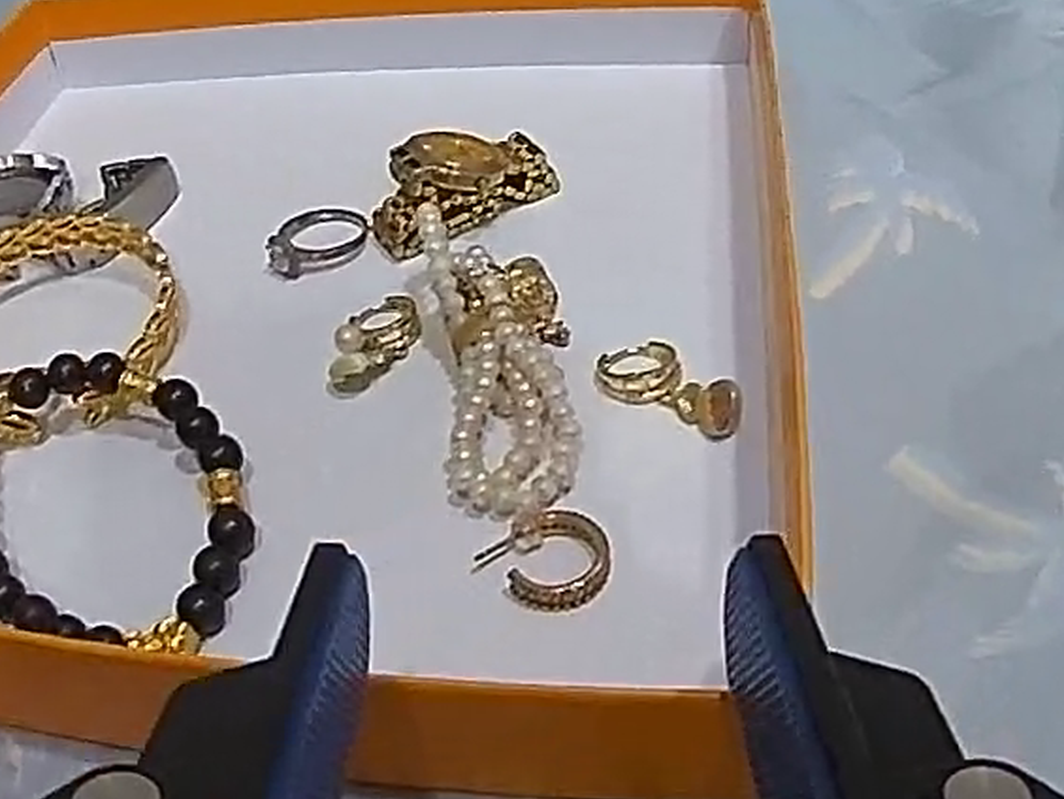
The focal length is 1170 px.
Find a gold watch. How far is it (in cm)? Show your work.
Location: (473, 172)
Endpoints: (388, 200), (540, 150)
Size in pixels = √((540 − 388)² + (200 − 150)²) = 160 px
True size ≈ 3.6 cm
Distance from the camera = focal length × true size / size in pixels = 1170 × 3.6 / 160 = 26.3 cm
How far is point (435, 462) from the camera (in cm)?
20.7
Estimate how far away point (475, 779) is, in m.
0.15
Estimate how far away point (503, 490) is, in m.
0.20
